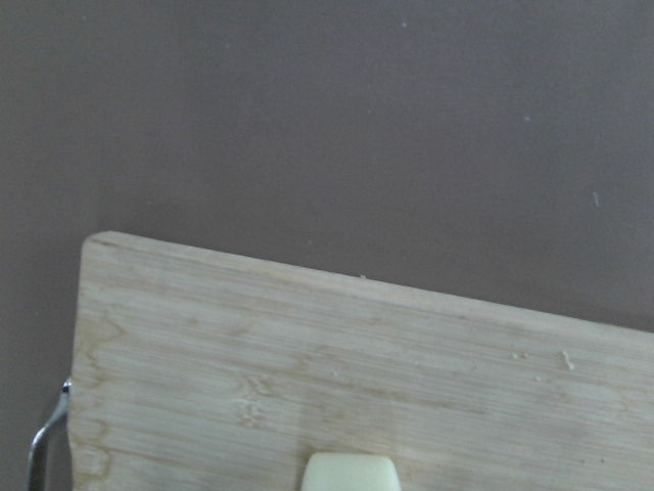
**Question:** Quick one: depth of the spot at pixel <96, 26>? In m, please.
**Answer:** around 0.180 m

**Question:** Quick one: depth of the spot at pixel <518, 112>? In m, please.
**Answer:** around 0.178 m

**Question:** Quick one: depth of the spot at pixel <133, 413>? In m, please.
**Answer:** around 0.186 m

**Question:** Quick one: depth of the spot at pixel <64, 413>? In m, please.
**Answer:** around 0.194 m

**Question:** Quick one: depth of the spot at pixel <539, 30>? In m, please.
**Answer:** around 0.173 m

